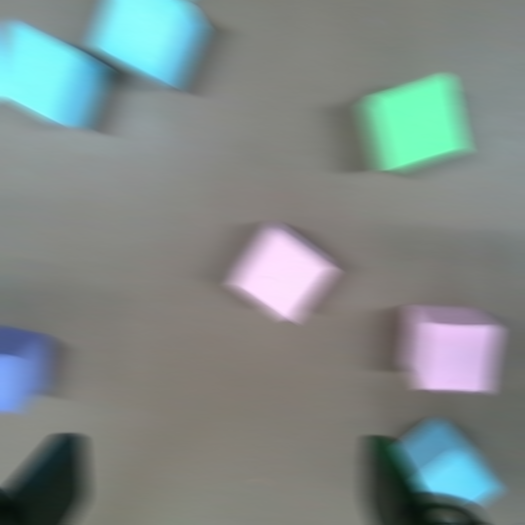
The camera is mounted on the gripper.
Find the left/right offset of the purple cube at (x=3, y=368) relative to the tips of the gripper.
left 22.5 cm
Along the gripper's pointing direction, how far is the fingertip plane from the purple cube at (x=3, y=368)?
28.0 cm
